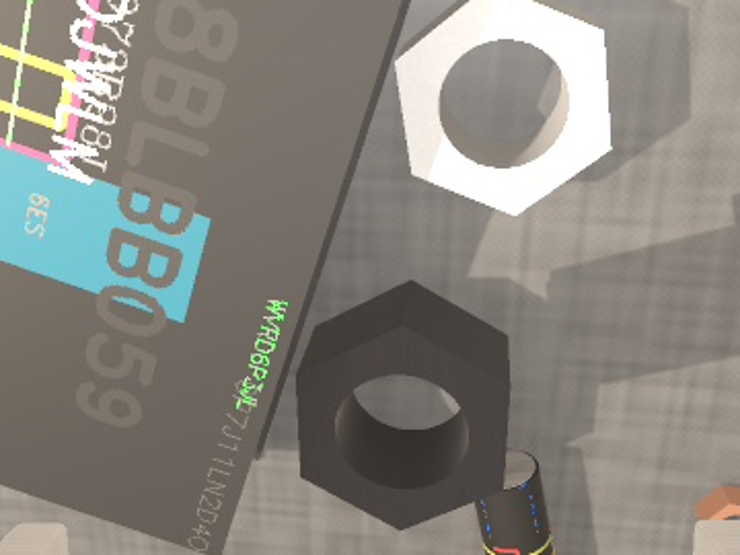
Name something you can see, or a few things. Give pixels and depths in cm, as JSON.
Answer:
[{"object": "nut", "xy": [389, 455], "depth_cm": 17.9}]

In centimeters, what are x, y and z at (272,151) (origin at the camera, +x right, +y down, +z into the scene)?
(-1.4, -1.9, 13.3)

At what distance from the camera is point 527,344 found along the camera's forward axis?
17.7 cm

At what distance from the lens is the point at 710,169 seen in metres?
0.159

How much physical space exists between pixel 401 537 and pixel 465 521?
0.049ft

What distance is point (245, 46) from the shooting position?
0.419ft

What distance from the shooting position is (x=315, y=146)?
132mm

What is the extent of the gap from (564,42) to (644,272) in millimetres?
51

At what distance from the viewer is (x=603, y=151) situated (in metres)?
0.143

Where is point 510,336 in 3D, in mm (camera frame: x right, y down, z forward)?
(28, 12, 177)

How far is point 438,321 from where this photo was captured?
165 millimetres

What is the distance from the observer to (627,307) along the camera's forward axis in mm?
171

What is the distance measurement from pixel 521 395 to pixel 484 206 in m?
0.041

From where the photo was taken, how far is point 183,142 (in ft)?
0.441
